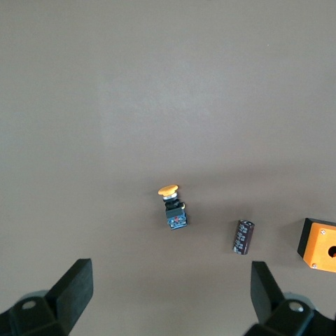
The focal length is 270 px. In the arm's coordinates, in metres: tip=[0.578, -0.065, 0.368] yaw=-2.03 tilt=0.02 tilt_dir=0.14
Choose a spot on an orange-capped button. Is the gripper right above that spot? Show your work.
Orange-capped button: at (174, 207)
Spot straight below the gripper: (187, 181)
Error right in the picture ≈ -0.024 m
Error up in the picture ≈ -0.046 m
Picture right, in the arm's axes = (cos(yaw), sin(yaw)) = (cos(-2.03), sin(-2.03)) = (-0.443, -0.896)
Picture up, in the arm's axes = (-sin(yaw), cos(yaw)) = (0.896, -0.443)
Move = error right × picture right + error up × picture up = -0.024 × (-0.443, -0.896) + (-0.046) × (0.896, -0.443) = (-0.031, 0.042) m
New position = tip + move = (0.578, -0.065) + (-0.031, 0.042) = (0.547, -0.023) m
Distance to move = √((-0.031)² + 0.042²) = 0.052 m
Lined up (within 0.02 m)? 0.052 ≥ 0.02, so no
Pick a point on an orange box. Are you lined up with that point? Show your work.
Orange box: at (328, 246)
Spot straight below the gripper: (187, 181)
Error right in the picture ≈ 0.253 m
Error up in the picture ≈ -0.112 m
Picture right, in the arm's axes = (cos(yaw), sin(yaw)) = (cos(-2.03), sin(-2.03)) = (-0.443, -0.896)
Picture up, in the arm's axes = (-sin(yaw), cos(yaw)) = (0.896, -0.443)
Move = error right × picture right + error up × picture up = 0.253 × (-0.443, -0.896) + (-0.112) × (0.896, -0.443) = (-0.212, -0.177) m
New position = tip + move = (0.578, -0.065) + (-0.212, -0.177) = (0.366, -0.242) m
Distance to move = √((-0.212)² + (-0.177)²) = 0.276 m
Lined up (within 0.02 m)? 0.276 ≥ 0.02, so no
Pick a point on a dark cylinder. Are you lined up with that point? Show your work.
Dark cylinder: at (244, 237)
Spot straight below the gripper: (187, 181)
Error right in the picture ≈ 0.108 m
Error up in the picture ≈ -0.105 m
Picture right, in the arm's axes = (cos(yaw), sin(yaw)) = (cos(-2.03), sin(-2.03)) = (-0.443, -0.896)
Picture up, in the arm's axes = (-sin(yaw), cos(yaw)) = (0.896, -0.443)
Move = error right × picture right + error up × picture up = 0.108 × (-0.443, -0.896) + (-0.105) × (0.896, -0.443) = (-0.142, -0.050) m
New position = tip + move = (0.578, -0.065) + (-0.142, -0.050) = (0.436, -0.115) m
Distance to move = √((-0.142)² + (-0.050)²) = 0.151 m
Lined up (within 0.02 m)? 0.151 ≥ 0.02, so no
